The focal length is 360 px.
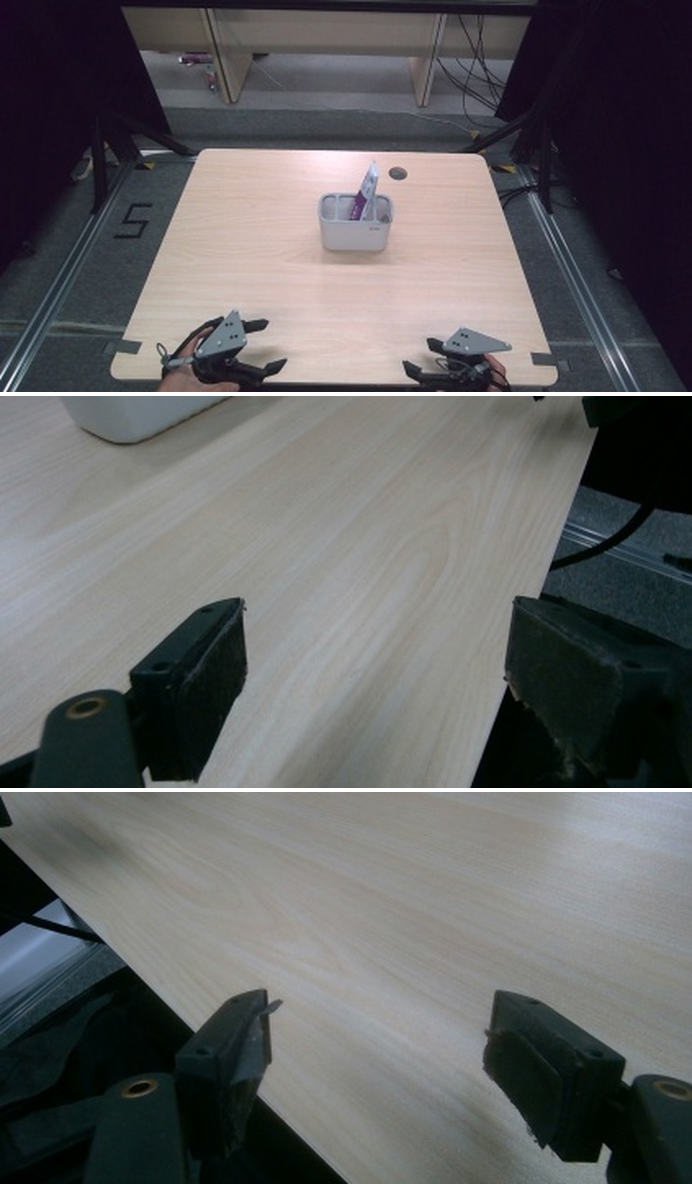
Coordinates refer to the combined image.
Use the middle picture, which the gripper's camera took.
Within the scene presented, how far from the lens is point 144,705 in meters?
0.065

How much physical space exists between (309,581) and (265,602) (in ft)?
0.080

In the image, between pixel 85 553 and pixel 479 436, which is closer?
pixel 85 553

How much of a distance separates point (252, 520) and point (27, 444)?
176 mm

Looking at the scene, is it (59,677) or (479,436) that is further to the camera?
(479,436)

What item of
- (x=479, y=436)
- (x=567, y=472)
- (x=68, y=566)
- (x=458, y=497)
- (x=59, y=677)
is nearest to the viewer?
(x=59, y=677)

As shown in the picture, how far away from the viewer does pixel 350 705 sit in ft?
0.483

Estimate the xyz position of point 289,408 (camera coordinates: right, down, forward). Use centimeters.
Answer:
(-4.7, -15.2, 29.8)

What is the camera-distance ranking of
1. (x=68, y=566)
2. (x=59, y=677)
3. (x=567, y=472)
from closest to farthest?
(x=59, y=677)
(x=68, y=566)
(x=567, y=472)

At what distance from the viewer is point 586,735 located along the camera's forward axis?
6.8 centimetres

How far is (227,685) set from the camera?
0.087m

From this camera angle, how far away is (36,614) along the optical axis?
0.544ft

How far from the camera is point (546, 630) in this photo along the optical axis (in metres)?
0.080

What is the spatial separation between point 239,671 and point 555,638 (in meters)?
0.076

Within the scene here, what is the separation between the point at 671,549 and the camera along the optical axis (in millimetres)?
1058

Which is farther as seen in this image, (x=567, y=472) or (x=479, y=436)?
(x=479, y=436)

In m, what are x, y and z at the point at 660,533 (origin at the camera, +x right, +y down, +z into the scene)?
(0.980, -0.181, 1.107)

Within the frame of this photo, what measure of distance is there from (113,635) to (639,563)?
50.24 inches

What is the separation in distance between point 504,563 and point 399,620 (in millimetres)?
75

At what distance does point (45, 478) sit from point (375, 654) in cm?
23.3

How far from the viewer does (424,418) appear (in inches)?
11.82

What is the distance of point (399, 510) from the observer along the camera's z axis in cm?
22.5

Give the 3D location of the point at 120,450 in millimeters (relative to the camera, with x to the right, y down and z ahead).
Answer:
(-156, -98, 249)
